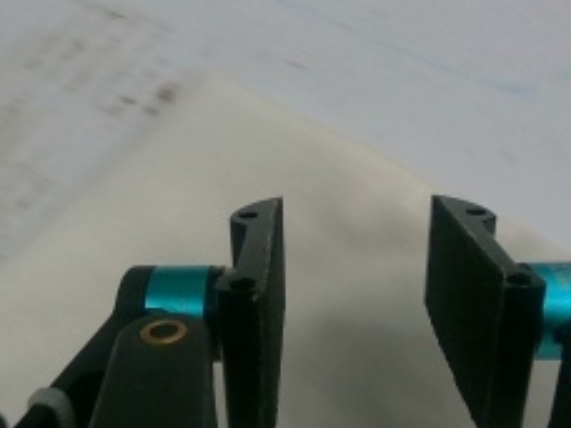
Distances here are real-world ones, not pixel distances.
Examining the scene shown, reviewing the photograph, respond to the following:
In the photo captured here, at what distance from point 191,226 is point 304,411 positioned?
0.208 ft

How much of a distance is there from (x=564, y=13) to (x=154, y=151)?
154 millimetres

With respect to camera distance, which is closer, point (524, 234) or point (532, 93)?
point (524, 234)

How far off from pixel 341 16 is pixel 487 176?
0.276ft

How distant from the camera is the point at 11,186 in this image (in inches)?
6.95

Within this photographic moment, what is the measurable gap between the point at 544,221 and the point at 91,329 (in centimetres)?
13.1

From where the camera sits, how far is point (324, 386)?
136 mm

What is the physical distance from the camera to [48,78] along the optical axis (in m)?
0.201

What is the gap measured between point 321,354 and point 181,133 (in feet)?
0.286

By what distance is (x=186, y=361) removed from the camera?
6.6 cm

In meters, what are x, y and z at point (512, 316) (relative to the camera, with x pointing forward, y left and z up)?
(0.079, -0.034, -0.015)

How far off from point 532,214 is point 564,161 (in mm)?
23

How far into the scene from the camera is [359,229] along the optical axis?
0.159 meters

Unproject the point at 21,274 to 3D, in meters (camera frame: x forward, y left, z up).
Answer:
(0.158, 0.076, -0.018)

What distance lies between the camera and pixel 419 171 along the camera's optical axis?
0.167 metres

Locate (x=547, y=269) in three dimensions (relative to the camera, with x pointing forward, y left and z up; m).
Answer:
(0.084, -0.042, -0.009)

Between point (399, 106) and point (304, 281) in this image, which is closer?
point (304, 281)

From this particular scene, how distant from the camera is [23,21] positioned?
0.219 metres

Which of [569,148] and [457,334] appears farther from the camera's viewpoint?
[569,148]

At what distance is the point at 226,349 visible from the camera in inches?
3.15

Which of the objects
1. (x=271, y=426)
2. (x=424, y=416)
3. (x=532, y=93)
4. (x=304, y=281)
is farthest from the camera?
(x=532, y=93)

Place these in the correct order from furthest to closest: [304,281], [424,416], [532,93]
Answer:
1. [532,93]
2. [304,281]
3. [424,416]

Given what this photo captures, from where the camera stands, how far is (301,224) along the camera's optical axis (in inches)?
6.35
